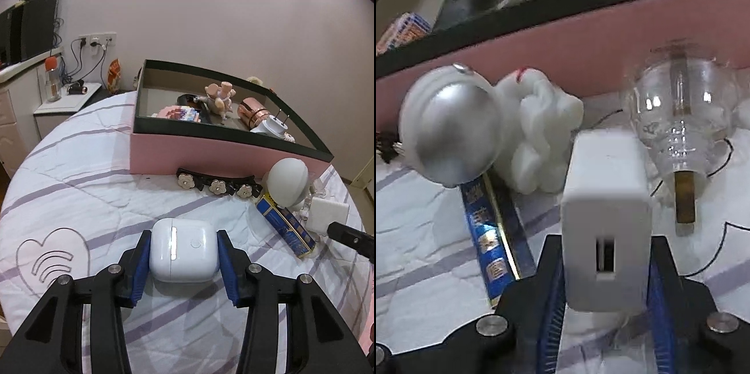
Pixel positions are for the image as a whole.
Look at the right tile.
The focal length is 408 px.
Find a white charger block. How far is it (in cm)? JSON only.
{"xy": [608, 217], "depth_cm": 10.6}
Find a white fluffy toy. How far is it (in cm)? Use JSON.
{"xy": [539, 118], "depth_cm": 14.9}
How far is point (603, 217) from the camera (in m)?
0.106
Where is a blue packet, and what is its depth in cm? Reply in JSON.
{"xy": [489, 230], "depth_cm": 15.1}
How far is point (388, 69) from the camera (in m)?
0.186
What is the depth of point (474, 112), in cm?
14.7
